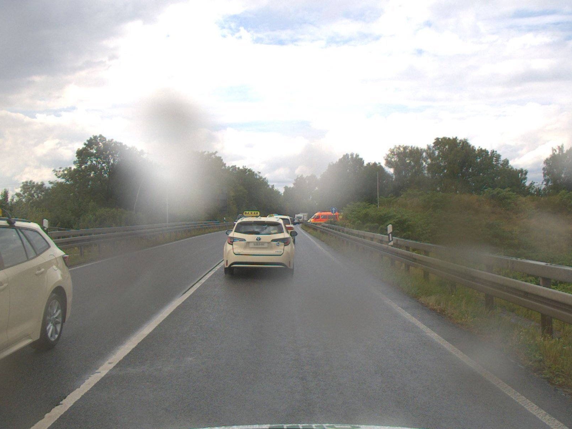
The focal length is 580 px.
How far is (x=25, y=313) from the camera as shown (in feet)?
18.5

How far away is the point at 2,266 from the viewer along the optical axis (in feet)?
18.0

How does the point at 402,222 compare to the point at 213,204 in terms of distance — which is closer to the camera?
the point at 402,222

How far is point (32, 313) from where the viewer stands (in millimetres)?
5854

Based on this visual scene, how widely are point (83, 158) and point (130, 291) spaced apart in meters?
70.3

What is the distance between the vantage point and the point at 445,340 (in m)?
7.18

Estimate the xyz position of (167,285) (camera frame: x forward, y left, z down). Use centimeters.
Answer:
(1240, 256, 145)

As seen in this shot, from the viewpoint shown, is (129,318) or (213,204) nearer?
(129,318)

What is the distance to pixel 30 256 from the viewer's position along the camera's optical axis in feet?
19.0

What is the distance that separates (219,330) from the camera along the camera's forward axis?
7675 millimetres

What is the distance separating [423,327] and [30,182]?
7555 cm

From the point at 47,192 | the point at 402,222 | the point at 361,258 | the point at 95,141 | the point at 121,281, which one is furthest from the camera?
the point at 95,141

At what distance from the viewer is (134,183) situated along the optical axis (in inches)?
3048

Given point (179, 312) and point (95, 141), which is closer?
point (179, 312)

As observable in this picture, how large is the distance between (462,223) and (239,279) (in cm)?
3506

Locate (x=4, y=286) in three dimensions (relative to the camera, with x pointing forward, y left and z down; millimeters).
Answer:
(5290, 2578, 627)

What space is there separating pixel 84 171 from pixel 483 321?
76197mm

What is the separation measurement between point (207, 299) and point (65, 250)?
3.59 m

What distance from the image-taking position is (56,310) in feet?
20.8

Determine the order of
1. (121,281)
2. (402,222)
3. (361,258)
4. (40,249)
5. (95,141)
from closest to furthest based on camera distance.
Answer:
(40,249) < (121,281) < (361,258) < (402,222) < (95,141)

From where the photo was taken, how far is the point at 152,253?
22130 mm

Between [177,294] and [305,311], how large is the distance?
296 centimetres

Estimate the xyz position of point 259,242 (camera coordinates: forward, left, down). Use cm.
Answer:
(1349, 61, 63)
